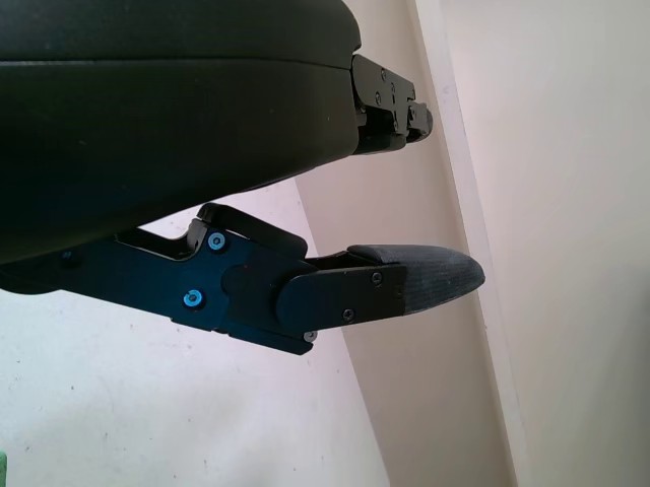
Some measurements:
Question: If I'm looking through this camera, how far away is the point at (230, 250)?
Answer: Somewhere near 0.083 m.

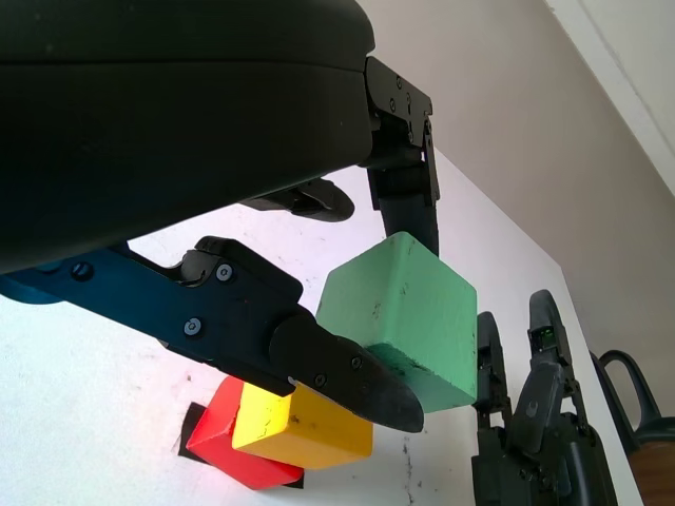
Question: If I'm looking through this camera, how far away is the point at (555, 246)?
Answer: Somewhere near 0.674 m.

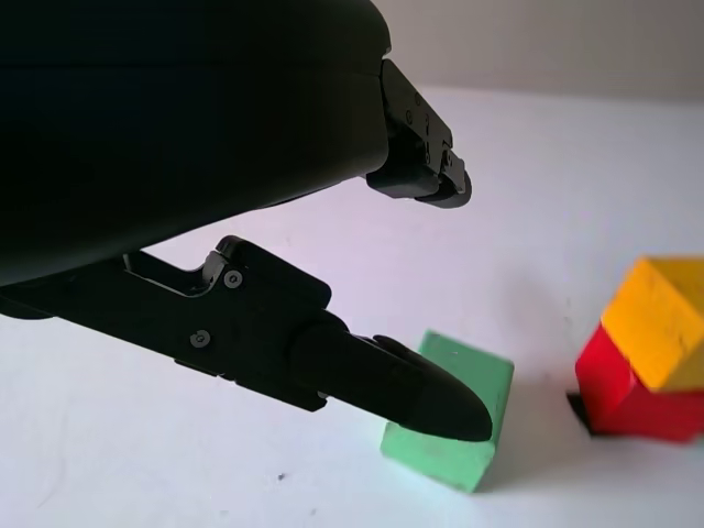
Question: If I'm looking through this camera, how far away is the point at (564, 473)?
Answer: Somewhere near 0.219 m.

